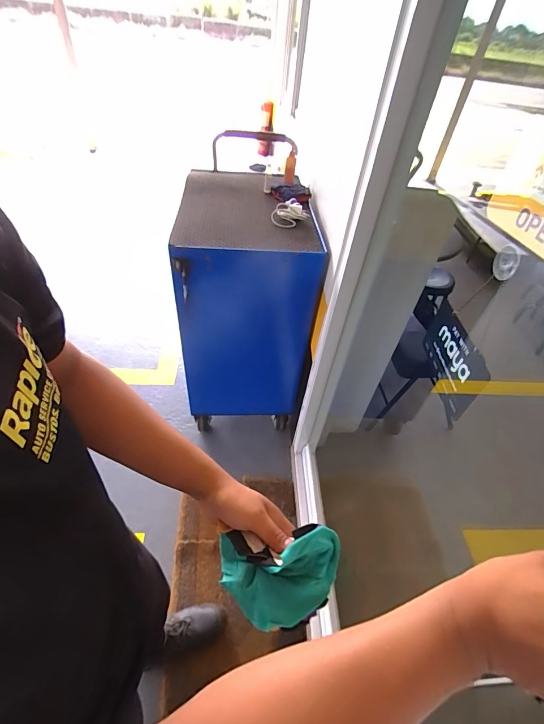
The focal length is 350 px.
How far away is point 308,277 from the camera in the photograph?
111.1 centimetres

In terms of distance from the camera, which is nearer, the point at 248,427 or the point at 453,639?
the point at 453,639

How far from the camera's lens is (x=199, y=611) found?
112.9 centimetres

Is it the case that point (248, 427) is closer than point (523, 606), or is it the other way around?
point (523, 606)

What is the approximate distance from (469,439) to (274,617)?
1.560m

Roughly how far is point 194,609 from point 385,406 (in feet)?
3.470

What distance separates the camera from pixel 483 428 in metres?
1.681

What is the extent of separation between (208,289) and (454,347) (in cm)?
83.3

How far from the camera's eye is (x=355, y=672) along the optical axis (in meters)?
0.242

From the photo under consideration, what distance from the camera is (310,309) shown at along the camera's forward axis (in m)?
1.236

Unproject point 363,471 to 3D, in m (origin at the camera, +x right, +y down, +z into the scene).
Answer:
(0.439, 0.526, 1.669)

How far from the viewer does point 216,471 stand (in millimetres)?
440

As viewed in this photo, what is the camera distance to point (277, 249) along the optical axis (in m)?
1.019

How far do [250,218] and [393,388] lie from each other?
0.907m

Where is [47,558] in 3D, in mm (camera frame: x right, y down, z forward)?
(-143, 125, 222)

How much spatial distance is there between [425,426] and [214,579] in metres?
1.176

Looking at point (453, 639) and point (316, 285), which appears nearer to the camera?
point (453, 639)

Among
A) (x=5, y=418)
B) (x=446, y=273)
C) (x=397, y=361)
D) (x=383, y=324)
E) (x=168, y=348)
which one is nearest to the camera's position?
(x=5, y=418)

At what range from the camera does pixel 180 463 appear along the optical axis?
0.437m

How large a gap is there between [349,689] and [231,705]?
0.277 ft

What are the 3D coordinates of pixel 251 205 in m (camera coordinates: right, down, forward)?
(-0.073, -0.569, 1.267)

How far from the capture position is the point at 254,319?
50.65 inches

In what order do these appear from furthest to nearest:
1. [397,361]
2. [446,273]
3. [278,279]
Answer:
[446,273] → [397,361] → [278,279]
